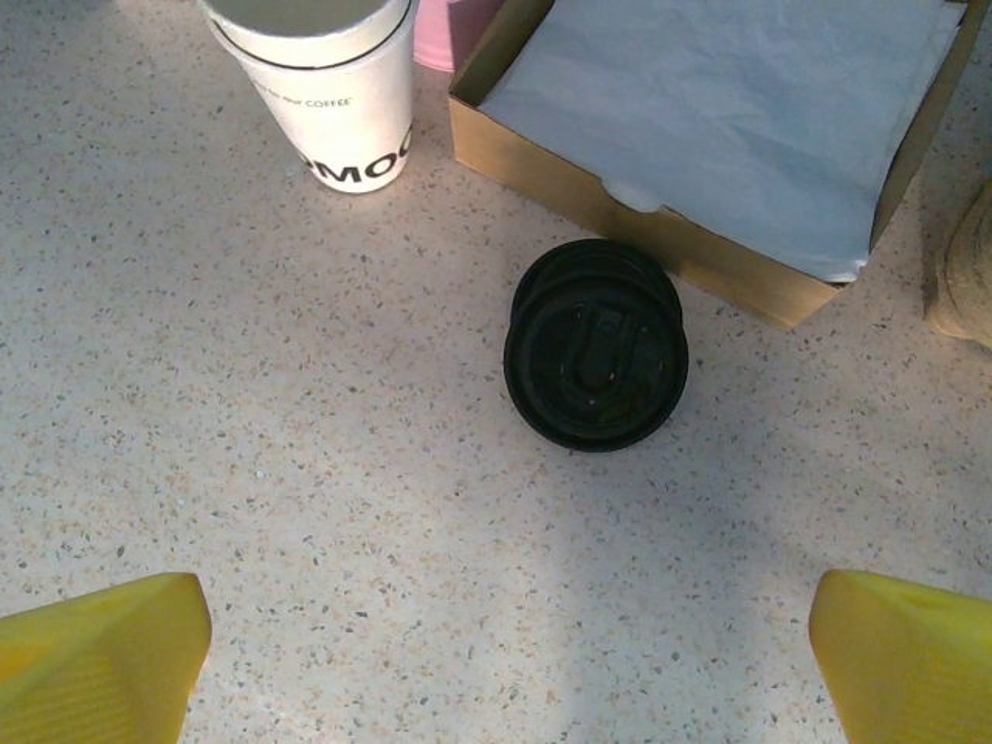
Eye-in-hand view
vector from the fingertips to the black lid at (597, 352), camera axes (x right, y down, z forward), in cm? Answer: (4.5, -4.7, 19.0)
From the spot where the gripper fingertips meet, where is the pink cup? I want three numbers in cm, along the camera axes x right, y down, z forward. Answer: (-2.8, -23.0, 24.3)
